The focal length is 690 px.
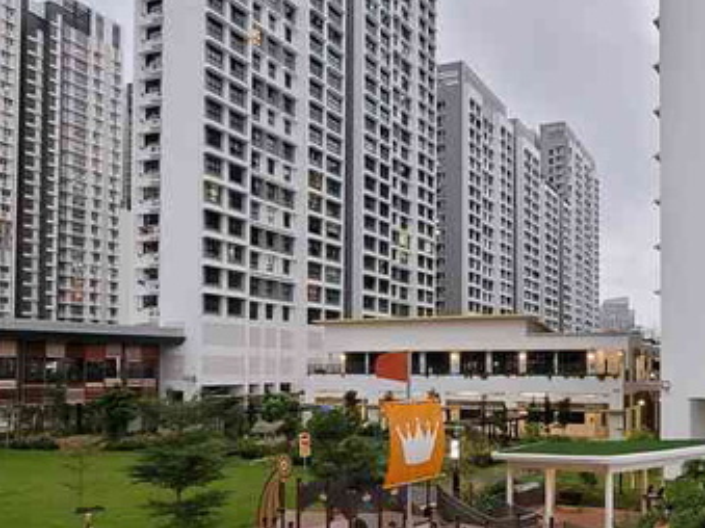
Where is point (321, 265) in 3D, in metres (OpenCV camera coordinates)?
(-2.40, 0.60, 74.59)

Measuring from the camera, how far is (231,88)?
67.4 m

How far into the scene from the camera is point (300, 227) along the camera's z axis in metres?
72.2

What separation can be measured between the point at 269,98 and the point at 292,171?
6831mm

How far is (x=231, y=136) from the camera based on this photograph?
66.0 m

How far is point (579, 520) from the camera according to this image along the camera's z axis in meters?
30.5

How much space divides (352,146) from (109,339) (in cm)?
3527

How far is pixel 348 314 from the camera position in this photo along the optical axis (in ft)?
263

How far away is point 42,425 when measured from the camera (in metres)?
58.2

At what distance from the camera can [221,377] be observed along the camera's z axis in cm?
6248

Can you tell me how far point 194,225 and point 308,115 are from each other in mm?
19929

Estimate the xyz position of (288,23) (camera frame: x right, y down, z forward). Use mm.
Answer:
(-5076, -22873, 74949)

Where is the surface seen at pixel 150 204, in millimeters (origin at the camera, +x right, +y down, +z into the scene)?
(-15953, -4353, 65657)

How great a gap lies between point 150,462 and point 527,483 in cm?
2407

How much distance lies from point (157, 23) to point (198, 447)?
52742 millimetres

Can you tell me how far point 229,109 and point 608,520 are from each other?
5303cm

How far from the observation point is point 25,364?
193 ft

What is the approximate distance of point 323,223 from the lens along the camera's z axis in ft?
247
